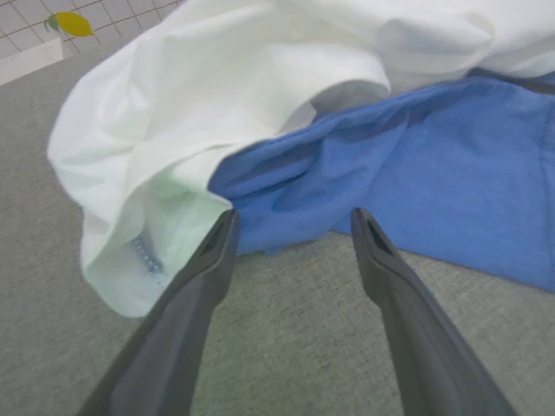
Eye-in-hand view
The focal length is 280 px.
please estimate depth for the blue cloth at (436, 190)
0.130 meters
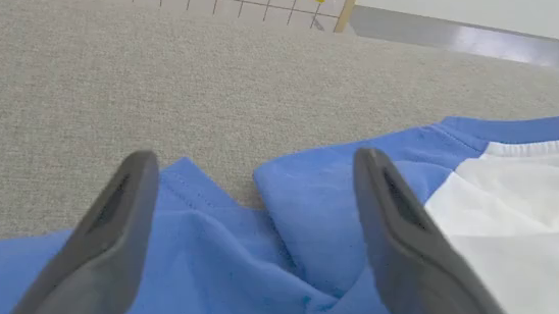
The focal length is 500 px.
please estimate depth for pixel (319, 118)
0.314 meters
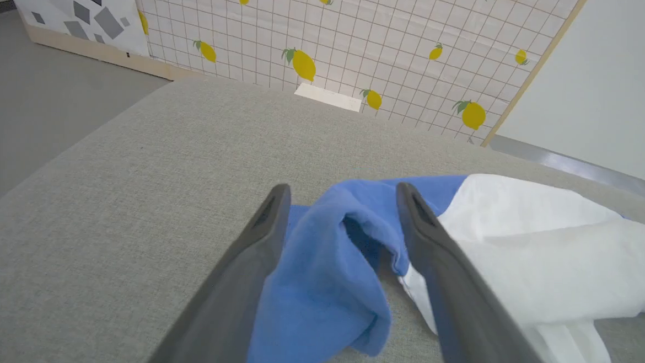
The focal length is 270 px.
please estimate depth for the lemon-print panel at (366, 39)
0.775 meters
